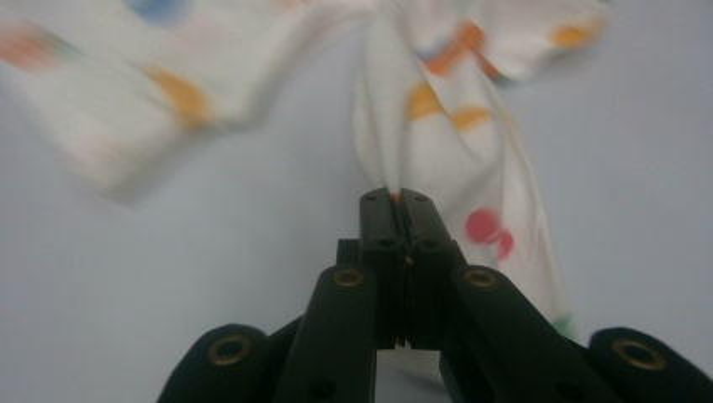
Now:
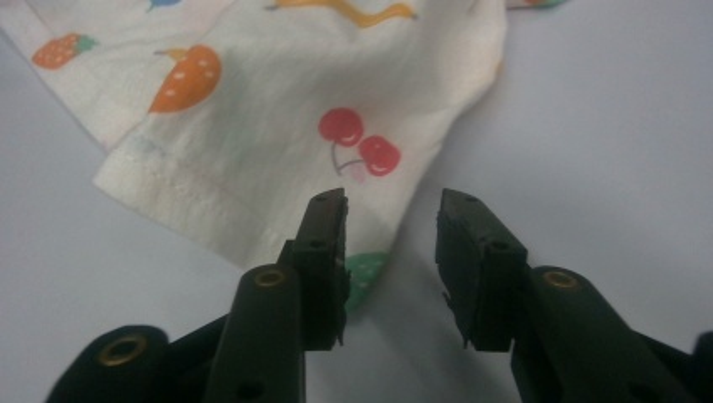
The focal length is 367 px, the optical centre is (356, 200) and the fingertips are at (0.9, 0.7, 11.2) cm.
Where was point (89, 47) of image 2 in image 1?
[75, 58]
